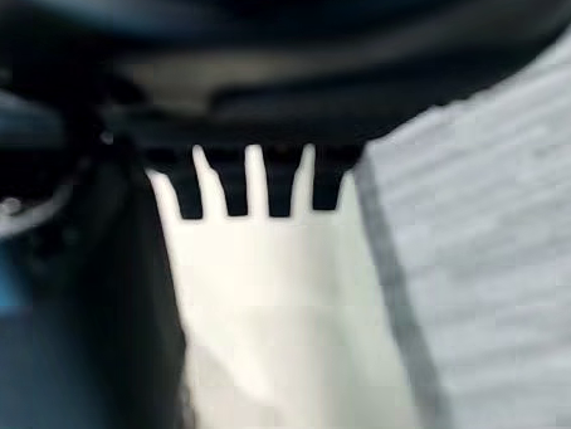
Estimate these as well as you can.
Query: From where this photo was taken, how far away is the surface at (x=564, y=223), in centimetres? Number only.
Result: 60.1
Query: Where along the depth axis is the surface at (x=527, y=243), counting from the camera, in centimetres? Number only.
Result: 62.3
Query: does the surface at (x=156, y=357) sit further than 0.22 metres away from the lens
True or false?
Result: False
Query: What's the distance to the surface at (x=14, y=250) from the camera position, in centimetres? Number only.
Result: 6.0
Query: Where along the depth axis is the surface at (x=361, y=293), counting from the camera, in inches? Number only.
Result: 20.1
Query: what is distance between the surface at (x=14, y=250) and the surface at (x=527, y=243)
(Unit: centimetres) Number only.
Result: 71.0
